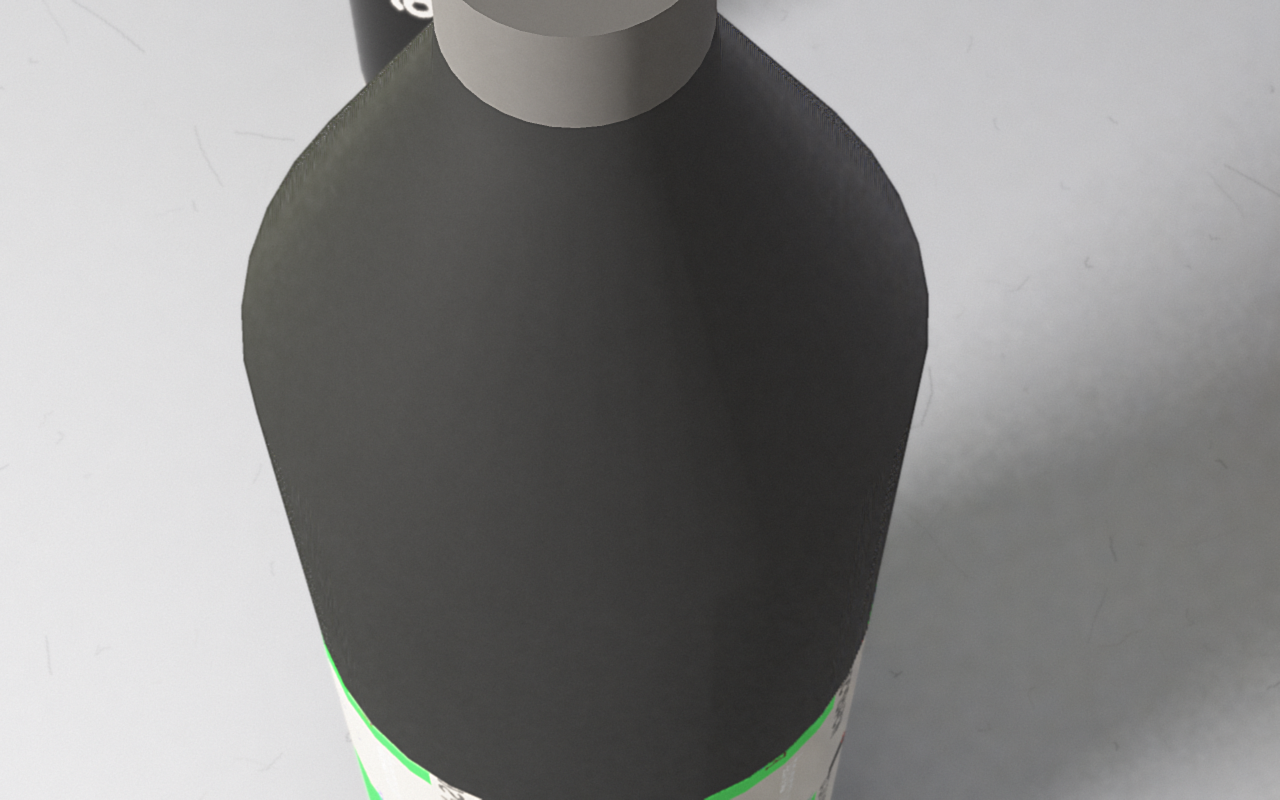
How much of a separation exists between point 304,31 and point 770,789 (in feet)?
0.982

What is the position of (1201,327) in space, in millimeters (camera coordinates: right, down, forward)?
(131, -17, 585)

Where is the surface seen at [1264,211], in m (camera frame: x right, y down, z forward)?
(0.149, -0.045, 0.600)

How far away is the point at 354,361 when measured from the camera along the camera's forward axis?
294 millimetres

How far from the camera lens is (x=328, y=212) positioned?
29.6 cm

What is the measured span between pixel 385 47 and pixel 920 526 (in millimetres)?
162

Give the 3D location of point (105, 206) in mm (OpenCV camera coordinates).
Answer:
(-128, -46, 600)

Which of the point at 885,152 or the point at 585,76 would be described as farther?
the point at 885,152

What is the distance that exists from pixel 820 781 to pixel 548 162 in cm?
18.2

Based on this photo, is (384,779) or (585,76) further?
(384,779)

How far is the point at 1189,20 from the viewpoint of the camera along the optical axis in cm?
62.5

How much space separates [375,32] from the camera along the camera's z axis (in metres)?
0.566

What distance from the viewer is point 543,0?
0.246 meters

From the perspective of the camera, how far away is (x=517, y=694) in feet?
1.069

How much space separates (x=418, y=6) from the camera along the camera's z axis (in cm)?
54.7

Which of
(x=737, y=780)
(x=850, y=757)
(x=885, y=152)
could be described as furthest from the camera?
(x=885, y=152)

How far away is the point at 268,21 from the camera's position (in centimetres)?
62.4

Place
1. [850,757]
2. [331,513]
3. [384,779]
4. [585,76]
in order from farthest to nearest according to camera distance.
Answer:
[850,757] > [384,779] > [331,513] > [585,76]

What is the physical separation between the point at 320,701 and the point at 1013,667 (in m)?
0.151

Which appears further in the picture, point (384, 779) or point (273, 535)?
point (273, 535)

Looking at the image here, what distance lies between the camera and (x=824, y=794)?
43.3cm

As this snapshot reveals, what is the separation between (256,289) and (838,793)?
25.5cm
